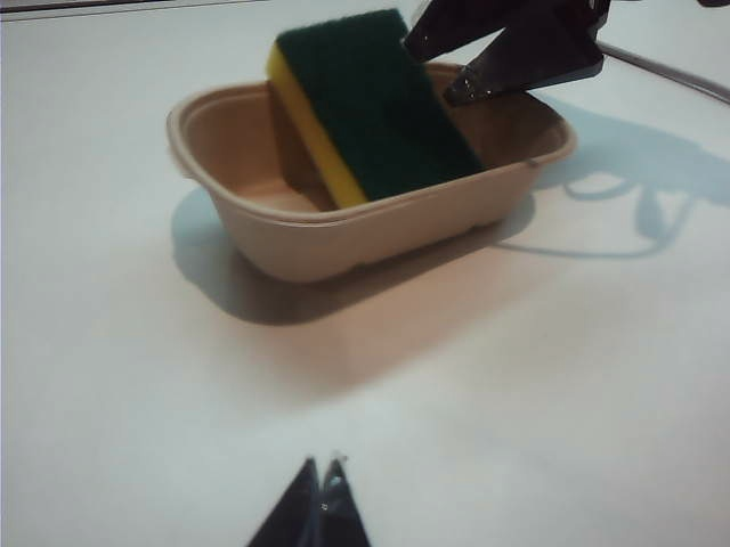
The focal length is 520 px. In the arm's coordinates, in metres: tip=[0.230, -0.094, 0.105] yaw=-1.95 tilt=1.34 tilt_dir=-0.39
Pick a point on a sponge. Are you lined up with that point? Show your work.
Sponge: pixel (376, 130)
Where the gripper would land if lowered straight down: below the picture
Offset right in the picture ≈ 0.009 m
Offset up in the picture ≈ 0.182 m
Picture right, in the arm's axes = (cos(yaw), sin(yaw)) = (cos(-1.95), sin(-1.95)) = (-0.370, -0.929)
Picture up, in the arm's axes = (-sin(yaw), cos(yaw)) = (0.929, -0.370)
Move = offset right · picture right + offset up · picture up = 0.009 · (-0.370, -0.929) + 0.182 · (0.929, -0.370) = (0.166, -0.076) m
Goal = tip + move = (0.230, -0.094) + (0.166, -0.076) = (0.396, -0.170) m
Distance to move = √(0.166² + (-0.076)²) = 0.183 m
Lined up (within 0.02 m)? 0.183 ≥ 0.02, so no
